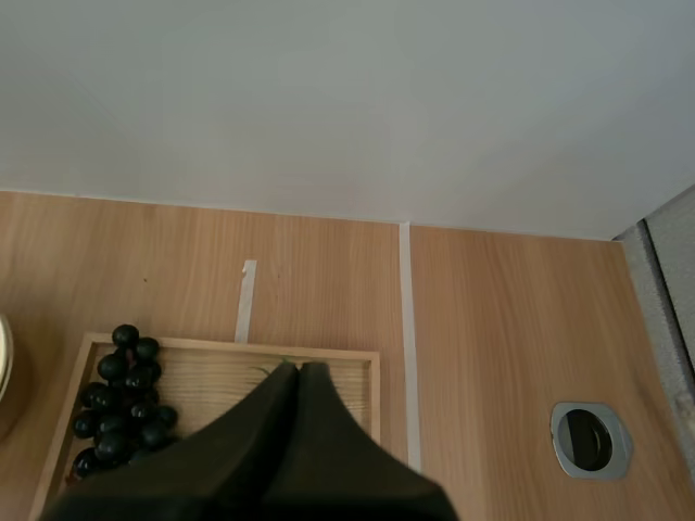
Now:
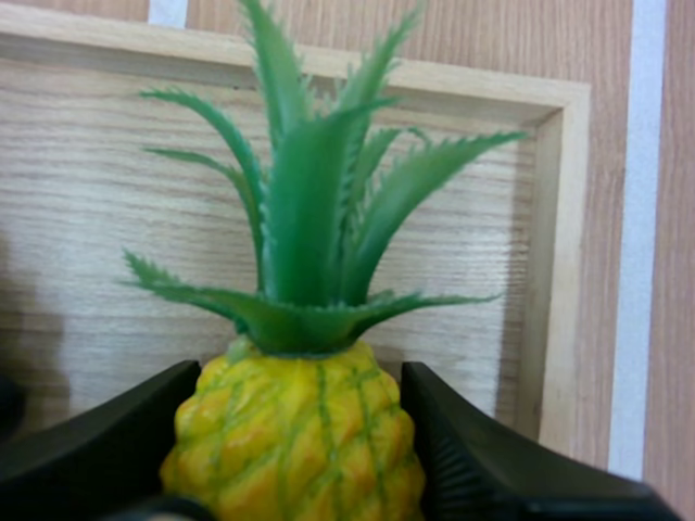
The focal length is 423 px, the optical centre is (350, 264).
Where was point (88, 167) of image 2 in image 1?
[217, 387]
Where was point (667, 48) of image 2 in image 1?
[415, 330]
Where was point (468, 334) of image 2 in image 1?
hidden
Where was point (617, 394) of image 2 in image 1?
[410, 460]
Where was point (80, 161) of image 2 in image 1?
[215, 385]
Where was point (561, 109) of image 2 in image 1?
[371, 360]
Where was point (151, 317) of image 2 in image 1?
hidden
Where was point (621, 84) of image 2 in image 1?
[400, 343]
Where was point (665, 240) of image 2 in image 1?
[421, 399]
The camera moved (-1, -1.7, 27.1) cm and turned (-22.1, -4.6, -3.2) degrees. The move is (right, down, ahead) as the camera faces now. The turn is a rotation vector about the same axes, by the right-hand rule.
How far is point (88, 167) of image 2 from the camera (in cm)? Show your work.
Match in image 1: (217, 387)
Lens distortion: small
Without the rotation = (217, 387) rotated by (22.1, 4.6, 3.2) degrees = (256, 213)
Disparity in x = 256 − 88 = 168 px
Pixels from centre = 256 − 350 = -94 px
Depth = (focal length × move right − pixels from centre × move ahead) / disparity = (423 × (-1) − (-94) × 27.1) / 168 = (-423 − (-2547.4)) / 168 = 2124.4 / 168 = 12.6 cm
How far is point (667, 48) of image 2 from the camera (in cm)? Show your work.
Match in image 1: (415, 330)
Lens distortion: small
Without the rotation = (415, 330) rotated by (22.1, 4.6, 3.2) degrees = (453, 169)
Disparity in x = 453 − 667 = -214 px
Pixels from centre = 453 − 350 = 103 px
Depth = (focal length × move right − pixels from centre × move ahead) / disparity = (423 × (-1) − 103 × 27.1) / (-214) = (-423 − 2791.3) / (-214) = -3214.3 / (-214) = 15.0 cm
